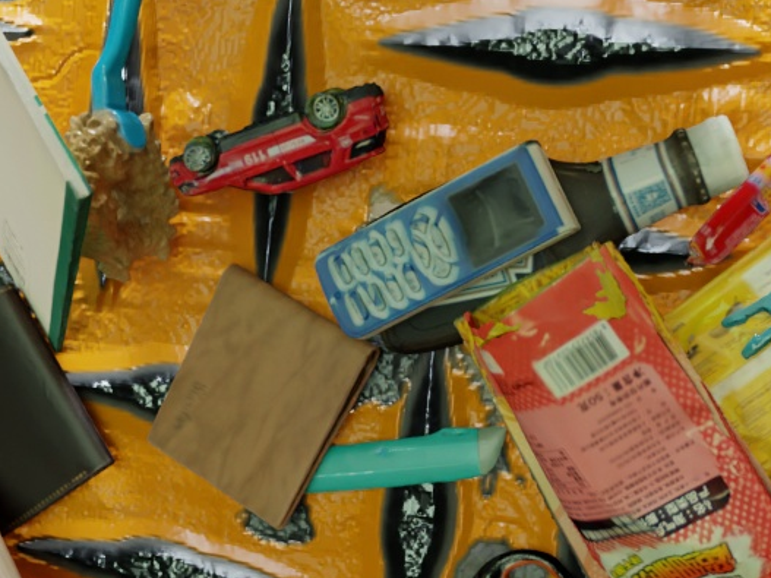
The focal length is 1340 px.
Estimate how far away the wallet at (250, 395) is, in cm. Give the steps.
Opposite edges: (305, 306), (209, 484)
Physical span ≈ 11.0 cm
Apparent span = √((305 − 209)² + (484 − 306)²) = 202 px
Depth = focal length × physical span ÷ apparent span = 1340 × 11.0 ÷ 202 = 73.0 cm
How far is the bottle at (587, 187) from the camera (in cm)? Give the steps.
Opposite edges: (375, 338), (736, 133)
Physical span ≈ 20.7 cm
Apparent span = √((736 − 375)² + (338 − 133)²) = 415 px
Depth = focal length × physical span ÷ apparent span = 1340 × 20.7 ÷ 415 = 66.8 cm
